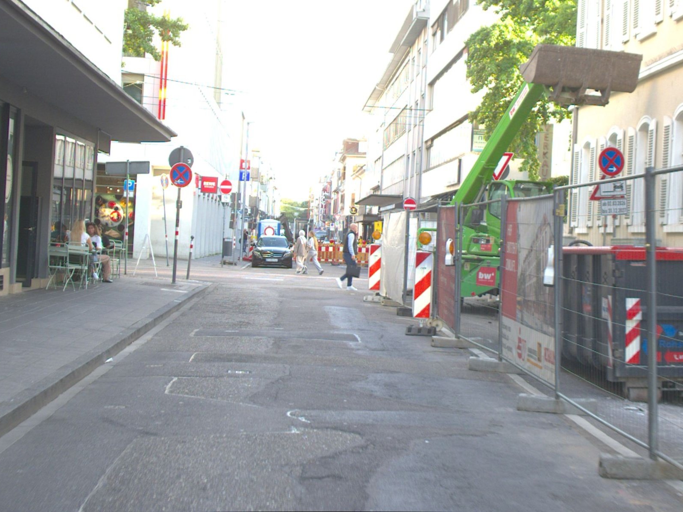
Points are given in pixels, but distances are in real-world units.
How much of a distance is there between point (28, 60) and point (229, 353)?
5.60 metres

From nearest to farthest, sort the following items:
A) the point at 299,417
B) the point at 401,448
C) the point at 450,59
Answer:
the point at 401,448
the point at 299,417
the point at 450,59

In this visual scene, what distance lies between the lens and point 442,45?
3100 inches

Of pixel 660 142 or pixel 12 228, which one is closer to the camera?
pixel 12 228

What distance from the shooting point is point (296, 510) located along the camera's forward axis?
8.04 m

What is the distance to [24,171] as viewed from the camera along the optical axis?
24643mm

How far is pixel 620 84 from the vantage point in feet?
93.0

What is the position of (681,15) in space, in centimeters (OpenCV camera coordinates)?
(642, -452, 2768)

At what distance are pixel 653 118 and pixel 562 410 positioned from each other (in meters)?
17.7

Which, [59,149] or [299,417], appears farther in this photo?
[59,149]

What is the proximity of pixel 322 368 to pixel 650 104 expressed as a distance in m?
15.8

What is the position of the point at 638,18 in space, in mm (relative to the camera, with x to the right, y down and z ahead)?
(6317, -5019, 31179)

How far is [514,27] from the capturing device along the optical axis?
52.5 metres

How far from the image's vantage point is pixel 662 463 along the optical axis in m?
9.79

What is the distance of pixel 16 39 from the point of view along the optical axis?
59.1 ft

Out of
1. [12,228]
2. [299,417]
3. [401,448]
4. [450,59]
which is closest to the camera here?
[401,448]

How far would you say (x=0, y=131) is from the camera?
22344mm

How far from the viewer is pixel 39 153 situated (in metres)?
28.2

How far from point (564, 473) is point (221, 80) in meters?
62.9

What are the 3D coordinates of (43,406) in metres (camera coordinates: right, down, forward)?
(-2.43, 1.22, 11.90)

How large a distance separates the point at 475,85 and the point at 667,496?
179ft

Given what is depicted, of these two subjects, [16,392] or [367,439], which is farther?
[16,392]

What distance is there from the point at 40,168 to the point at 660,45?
1242 cm
